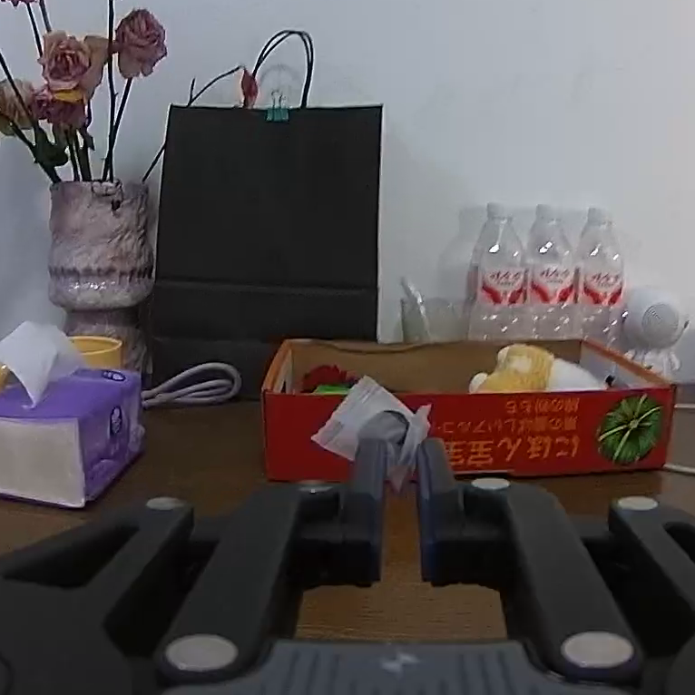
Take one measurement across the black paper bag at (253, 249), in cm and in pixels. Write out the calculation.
Real span ~ 25.0 cm
Opposite edges: (158, 248), (377, 252)
Apparent span = sqrt((377 - 158)**2 + (252 - 248)**2) = 219 px
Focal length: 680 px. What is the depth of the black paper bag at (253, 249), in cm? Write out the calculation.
Distance from the camera = focal length * real span / apparent span = 680 * 25.0 / 219 = 77.6 cm
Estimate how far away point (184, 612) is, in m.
0.065
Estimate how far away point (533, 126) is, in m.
0.847
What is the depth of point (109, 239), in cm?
73.2
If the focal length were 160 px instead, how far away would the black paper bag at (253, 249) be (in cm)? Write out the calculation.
Distance from the camera = focal length * real span / apparent span = 160 * 25.0 / 219 = 18.3 cm
